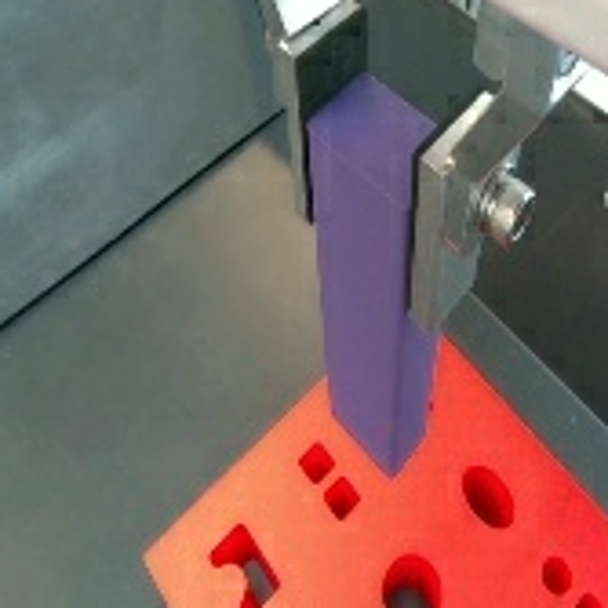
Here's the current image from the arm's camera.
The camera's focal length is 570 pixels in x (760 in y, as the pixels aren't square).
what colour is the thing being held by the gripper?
it's purple.
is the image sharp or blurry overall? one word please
blurry
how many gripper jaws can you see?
two jaws
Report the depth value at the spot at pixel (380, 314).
15 cm
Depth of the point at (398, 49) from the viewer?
49 cm
